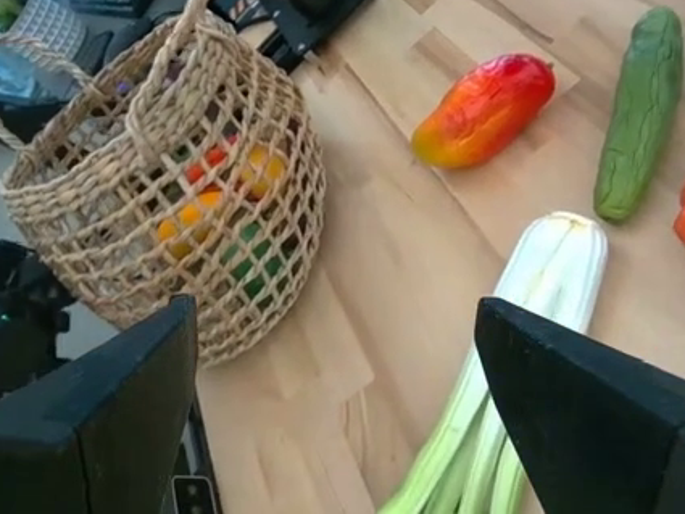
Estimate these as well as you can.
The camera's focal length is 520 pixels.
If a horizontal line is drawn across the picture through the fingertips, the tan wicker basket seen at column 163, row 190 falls above it.
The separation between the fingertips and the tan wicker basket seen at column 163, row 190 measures 0.334 m.
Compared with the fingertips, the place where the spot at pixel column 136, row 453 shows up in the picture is lower.
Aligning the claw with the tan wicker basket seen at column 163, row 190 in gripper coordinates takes 0.117 m to the left and 0.064 m down.
